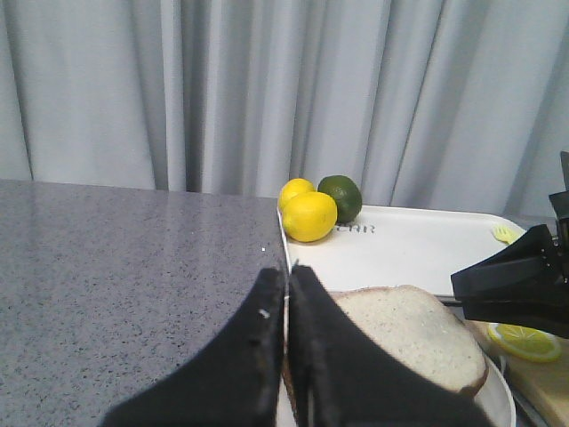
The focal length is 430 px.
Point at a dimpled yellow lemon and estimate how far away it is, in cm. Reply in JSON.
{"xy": [311, 213], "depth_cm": 54.6}
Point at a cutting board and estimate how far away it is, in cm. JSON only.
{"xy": [542, 382], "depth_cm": 33.3}
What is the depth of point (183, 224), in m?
0.598
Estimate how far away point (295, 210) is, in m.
0.550
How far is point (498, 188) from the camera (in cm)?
78.9
